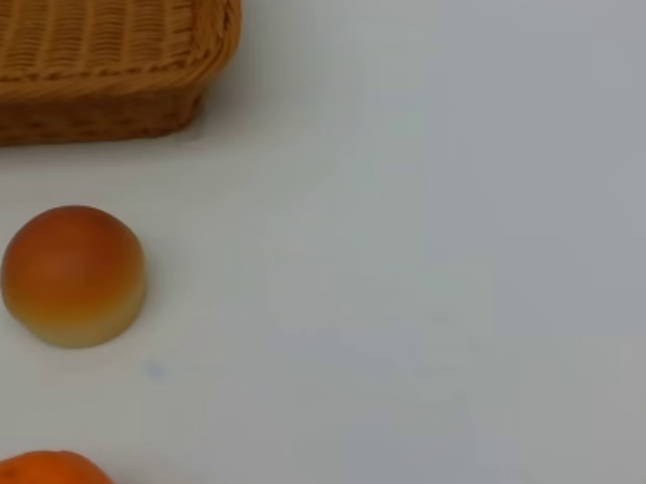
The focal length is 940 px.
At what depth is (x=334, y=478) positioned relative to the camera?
0.40m

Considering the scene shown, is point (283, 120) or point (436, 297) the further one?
point (283, 120)

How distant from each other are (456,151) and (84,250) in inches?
8.48

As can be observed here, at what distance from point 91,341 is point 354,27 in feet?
0.90

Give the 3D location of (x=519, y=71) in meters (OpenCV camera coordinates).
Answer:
(0.117, -0.102, 0.568)

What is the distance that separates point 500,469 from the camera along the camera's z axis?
40.4 centimetres

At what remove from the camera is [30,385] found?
44.1 cm

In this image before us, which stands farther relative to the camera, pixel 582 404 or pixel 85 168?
pixel 85 168

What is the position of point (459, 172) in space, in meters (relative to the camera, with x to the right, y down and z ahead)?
(0.074, -0.038, 0.517)

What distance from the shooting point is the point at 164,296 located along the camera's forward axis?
0.47 meters

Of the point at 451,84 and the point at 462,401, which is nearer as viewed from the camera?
the point at 462,401

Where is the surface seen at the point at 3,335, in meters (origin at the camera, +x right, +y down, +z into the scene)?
(-0.156, 0.046, 0.460)

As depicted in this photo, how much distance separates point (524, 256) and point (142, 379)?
0.20 m

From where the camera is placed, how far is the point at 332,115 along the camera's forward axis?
0.55 metres

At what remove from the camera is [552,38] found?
23.08 inches

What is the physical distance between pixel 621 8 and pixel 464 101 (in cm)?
13.2

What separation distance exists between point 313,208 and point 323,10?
0.17 meters

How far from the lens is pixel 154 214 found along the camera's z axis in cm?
50.7

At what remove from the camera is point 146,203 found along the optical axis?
0.51 metres

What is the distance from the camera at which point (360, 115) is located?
1.806 feet

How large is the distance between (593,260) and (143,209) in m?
0.23
